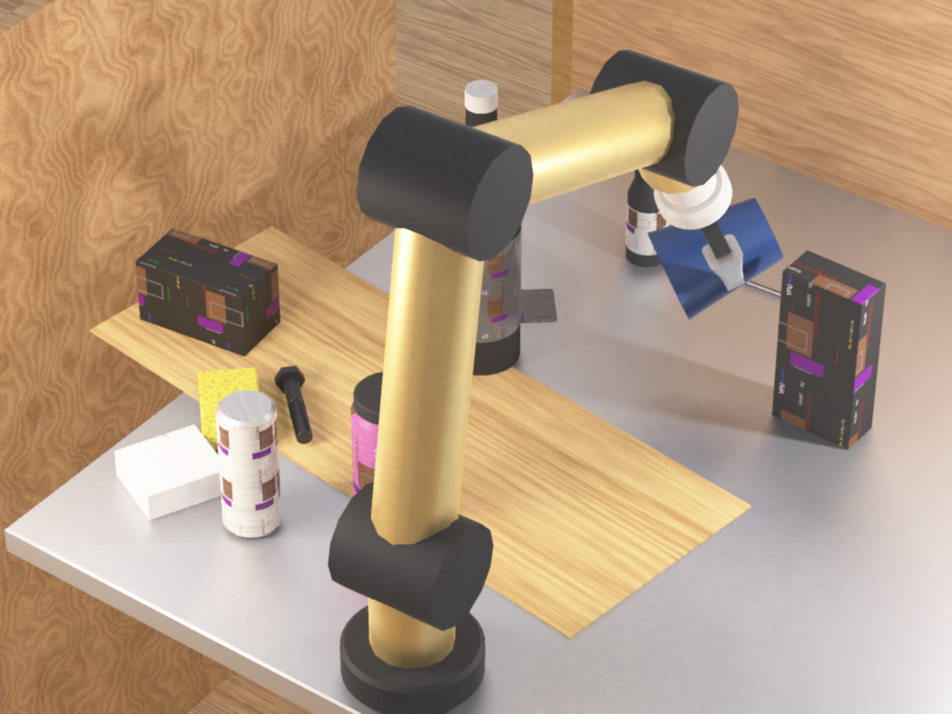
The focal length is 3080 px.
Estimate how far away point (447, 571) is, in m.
2.501
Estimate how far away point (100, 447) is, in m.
3.337
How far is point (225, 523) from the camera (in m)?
2.769
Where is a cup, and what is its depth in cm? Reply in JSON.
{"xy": [694, 265], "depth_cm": 285.0}
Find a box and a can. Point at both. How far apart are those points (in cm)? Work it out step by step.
Box: pixel (827, 349), depth ≈ 281.7 cm
Can: pixel (249, 463), depth ≈ 270.9 cm
Gap across the image ≈ 53.1 cm
Depth gap = 281.7 - 270.9 = 10.8 cm
Straight-line distance = √(gap across the image² + depth gap²) = √(53.1² + 10.8²) = 54.2 cm
